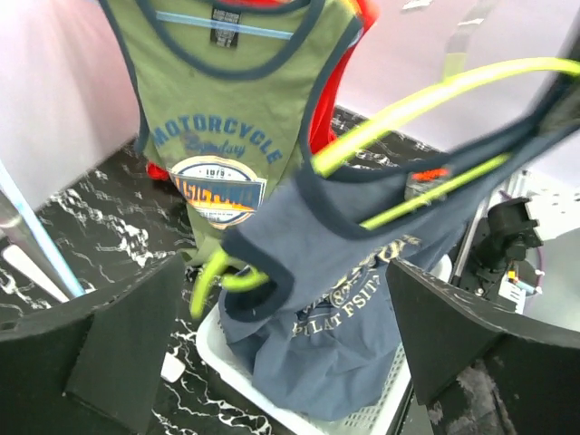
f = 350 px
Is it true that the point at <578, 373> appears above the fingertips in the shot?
no
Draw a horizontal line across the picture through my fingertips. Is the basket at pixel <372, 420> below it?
yes
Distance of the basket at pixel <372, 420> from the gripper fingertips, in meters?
0.390 meters
